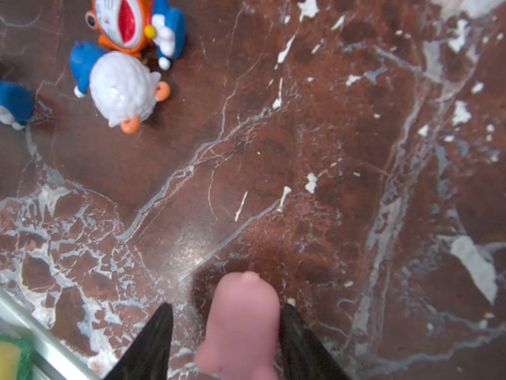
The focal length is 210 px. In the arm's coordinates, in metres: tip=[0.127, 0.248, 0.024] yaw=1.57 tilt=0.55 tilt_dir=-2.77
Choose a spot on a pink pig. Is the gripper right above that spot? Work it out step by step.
Pink pig: pixel (236, 354)
Spot straight below the gripper: (220, 313)
Error right in the picture ≈ 0.007 m
Error up in the picture ≈ -0.013 m
Picture right, in the arm's axes = (cos(yaw), sin(yaw)) = (cos(1.57), sin(1.57)) = (0.001, 1.000)
Picture up, in the arm's axes = (-sin(yaw), cos(yaw)) = (-1.000, 0.001)
Move = error right × picture right + error up × picture up = 0.007 × (0.001, 1.000) + (-0.013) × (-1.000, 0.001) = (0.013, 0.007) m
New position = tip + move = (0.127, 0.248) + (0.013, 0.007) = (0.140, 0.255) m
Length of the move = √(0.013² + 0.007²) = 0.015 m
Lined up (within 0.02 m)? 0.015 < 0.02, so yes
